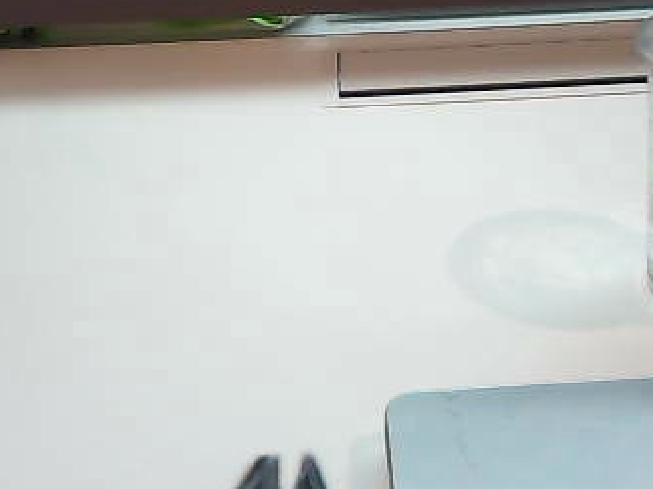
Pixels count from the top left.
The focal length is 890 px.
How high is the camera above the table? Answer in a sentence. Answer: It's 244 mm up.
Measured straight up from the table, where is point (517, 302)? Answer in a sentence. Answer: It's 0 mm up.
